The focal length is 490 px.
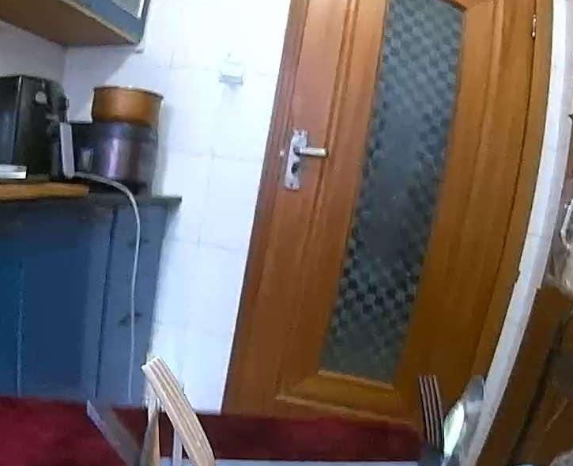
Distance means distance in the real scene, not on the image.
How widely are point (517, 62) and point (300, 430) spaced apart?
1.45 metres

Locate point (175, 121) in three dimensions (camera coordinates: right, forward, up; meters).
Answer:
(-0.360, 1.610, 0.391)

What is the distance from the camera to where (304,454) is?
47.2 cm

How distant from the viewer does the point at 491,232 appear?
1482 mm

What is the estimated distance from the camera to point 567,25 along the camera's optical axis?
1414mm

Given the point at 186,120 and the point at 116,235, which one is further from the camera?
the point at 186,120

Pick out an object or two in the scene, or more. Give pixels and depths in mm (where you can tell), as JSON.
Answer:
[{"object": "wooden door", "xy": [395, 187], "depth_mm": 1492}, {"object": "white plastic fork", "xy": [182, 425]}]

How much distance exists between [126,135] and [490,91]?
3.728 ft

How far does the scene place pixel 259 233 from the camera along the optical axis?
1.53 metres

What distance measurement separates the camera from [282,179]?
1.48 metres

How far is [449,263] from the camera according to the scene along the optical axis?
58.91 inches

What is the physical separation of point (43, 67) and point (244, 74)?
0.69m

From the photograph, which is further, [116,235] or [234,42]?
[234,42]

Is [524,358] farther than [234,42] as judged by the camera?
No

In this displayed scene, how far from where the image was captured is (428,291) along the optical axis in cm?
150.5

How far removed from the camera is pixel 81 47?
1630mm

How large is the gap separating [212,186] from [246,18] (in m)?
0.60

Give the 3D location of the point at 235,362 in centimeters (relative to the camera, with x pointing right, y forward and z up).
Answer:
(-16.9, 156.3, -42.6)
